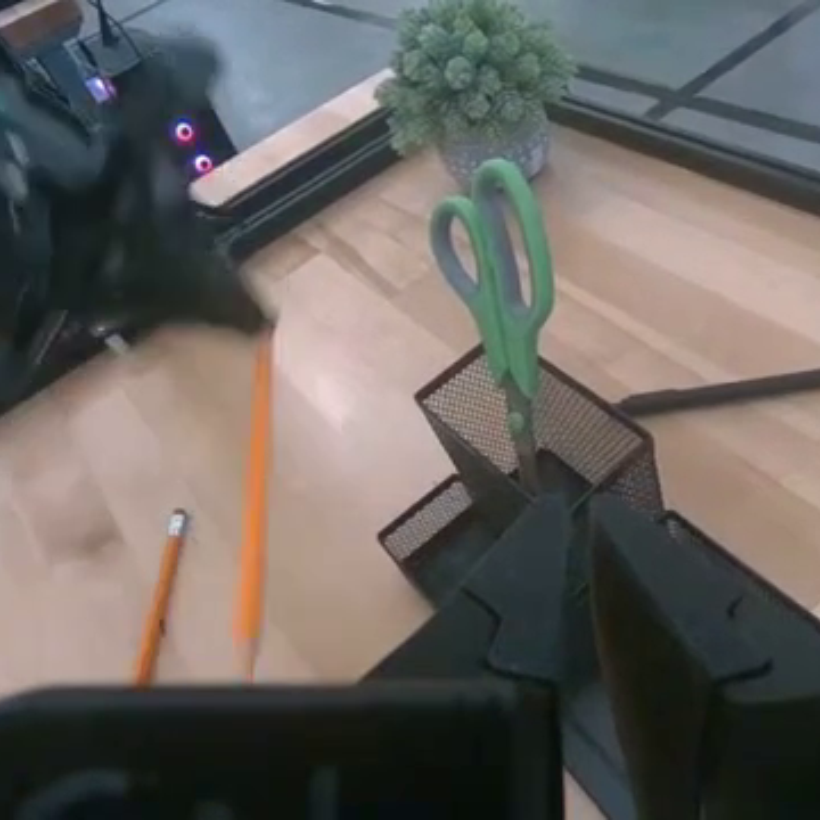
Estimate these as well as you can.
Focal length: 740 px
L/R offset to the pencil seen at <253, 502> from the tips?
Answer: Left: 17.9 centimetres.
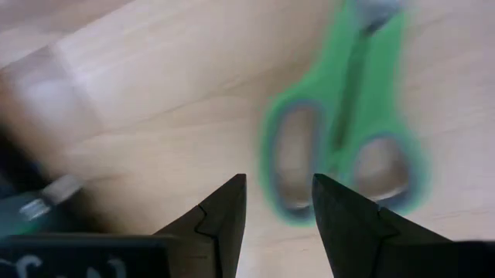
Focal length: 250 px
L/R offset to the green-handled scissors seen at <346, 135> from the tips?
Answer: Right: 3.3 centimetres.
